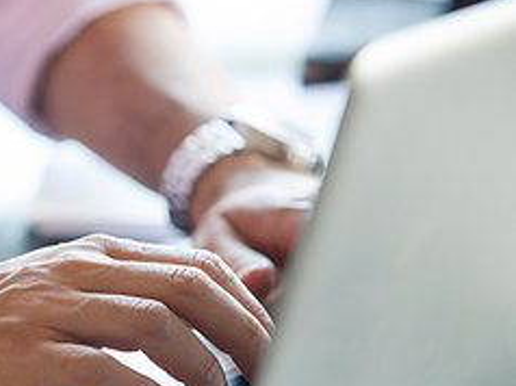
Question: From the camera, how far is the wristwatch? Tell me briefly.
Answer: I'd estimate 1.094 metres.

Question: How long is the wristwatch? Tell me briefly.
Answer: Somewhere around 0.085 metres.

